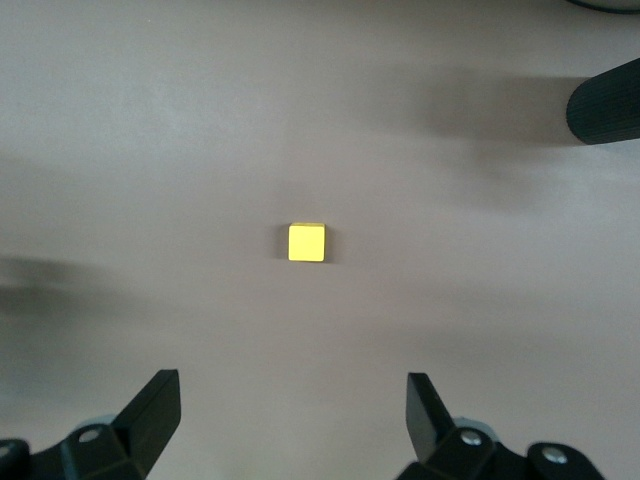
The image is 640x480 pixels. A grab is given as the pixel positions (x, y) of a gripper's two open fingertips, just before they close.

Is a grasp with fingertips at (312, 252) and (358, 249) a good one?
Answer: No

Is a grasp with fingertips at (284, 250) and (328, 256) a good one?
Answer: Yes

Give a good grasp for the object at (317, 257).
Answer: [[284, 239], [330, 240]]

